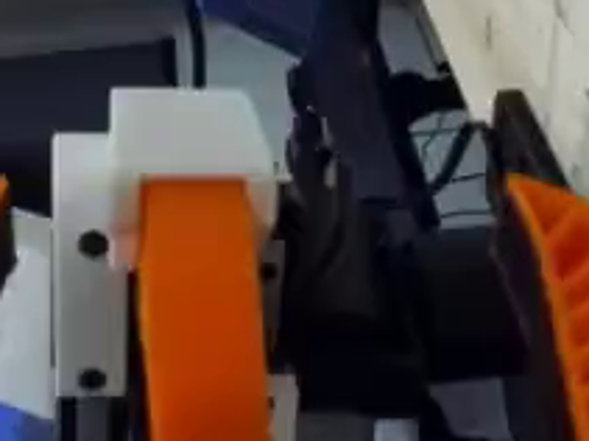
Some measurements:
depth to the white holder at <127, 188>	218 mm
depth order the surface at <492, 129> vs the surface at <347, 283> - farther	The surface at <492, 129>
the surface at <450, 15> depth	581 mm
